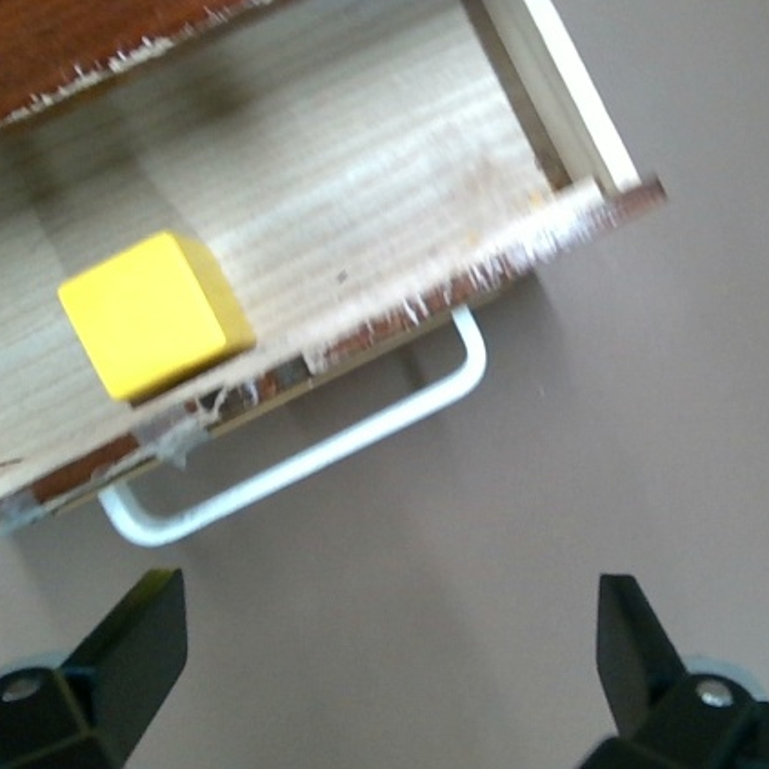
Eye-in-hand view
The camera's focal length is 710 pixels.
With the drawer at (393,142) as the goal, is the required motion of the white handle to the left or to the right in the image?
[a] left
[b] right
b
Vertically in the image, from the drawer at (393,142) to the yellow block at (155,313): up or down?
[a] down
[b] up
a
Which side of the image would the drawer at (393,142) move toward on its way to the yellow block at (155,313), the left or the right?
[a] right
[b] left
b
